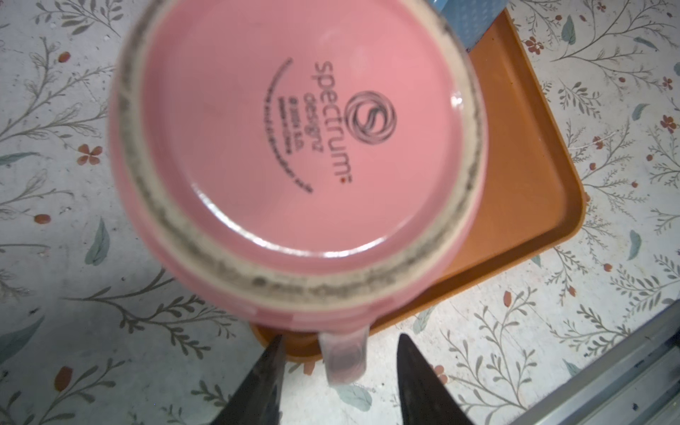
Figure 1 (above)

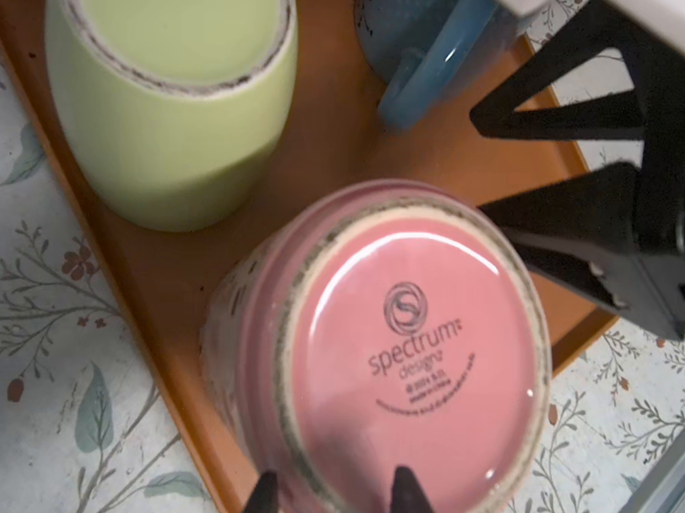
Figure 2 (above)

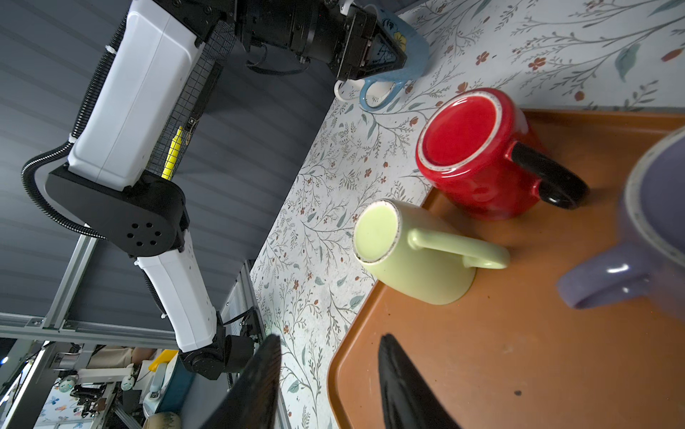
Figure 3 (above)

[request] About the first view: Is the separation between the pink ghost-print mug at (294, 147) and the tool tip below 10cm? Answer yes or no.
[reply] Yes
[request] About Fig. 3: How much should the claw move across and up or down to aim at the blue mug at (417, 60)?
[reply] Right by 13.1cm / up by 11.2cm
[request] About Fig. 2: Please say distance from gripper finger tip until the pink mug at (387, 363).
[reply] 2.8cm
